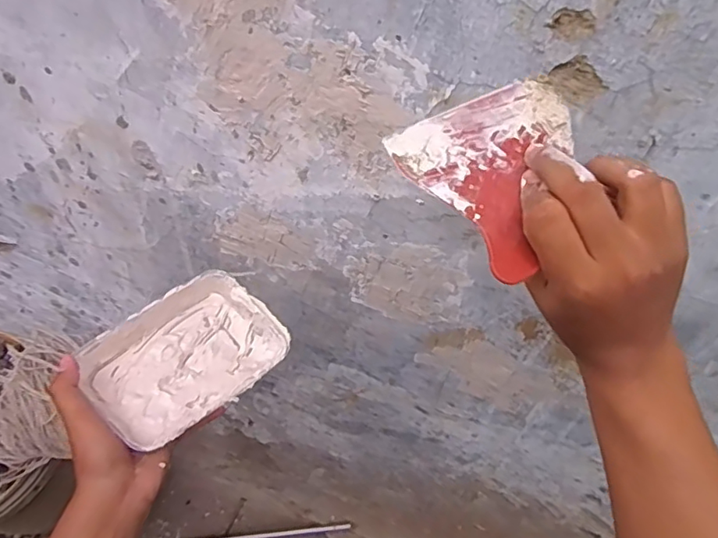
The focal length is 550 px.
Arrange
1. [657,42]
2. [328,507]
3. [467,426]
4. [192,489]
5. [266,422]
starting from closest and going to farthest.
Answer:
[657,42]
[467,426]
[266,422]
[328,507]
[192,489]

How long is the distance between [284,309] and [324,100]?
32.7cm

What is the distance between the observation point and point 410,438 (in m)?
0.90

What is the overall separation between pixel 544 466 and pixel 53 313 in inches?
33.59

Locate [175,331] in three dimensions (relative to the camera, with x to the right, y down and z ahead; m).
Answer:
(-0.178, 0.061, 0.533)

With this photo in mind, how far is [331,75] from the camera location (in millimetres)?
434

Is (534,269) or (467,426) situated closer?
(534,269)

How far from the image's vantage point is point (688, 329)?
532 millimetres

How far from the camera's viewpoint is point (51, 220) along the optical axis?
0.72 meters

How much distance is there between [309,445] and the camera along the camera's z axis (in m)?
1.05

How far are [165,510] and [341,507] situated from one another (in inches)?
19.59

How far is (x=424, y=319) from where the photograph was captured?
0.64 m

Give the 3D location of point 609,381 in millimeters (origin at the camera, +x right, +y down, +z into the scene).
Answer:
(147, 66, 332)

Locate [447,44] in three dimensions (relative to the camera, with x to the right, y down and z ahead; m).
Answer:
(0.062, -0.157, 0.390)

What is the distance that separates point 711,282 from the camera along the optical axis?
48.4cm

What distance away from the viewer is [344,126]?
1.533ft

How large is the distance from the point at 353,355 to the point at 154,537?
3.401 ft

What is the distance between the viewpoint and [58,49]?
19.53 inches

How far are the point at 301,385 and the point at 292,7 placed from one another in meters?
0.60

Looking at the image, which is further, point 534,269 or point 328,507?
point 328,507

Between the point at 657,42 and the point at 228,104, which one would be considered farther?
the point at 228,104

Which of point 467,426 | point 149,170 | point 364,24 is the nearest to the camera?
point 364,24

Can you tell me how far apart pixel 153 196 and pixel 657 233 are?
0.51m
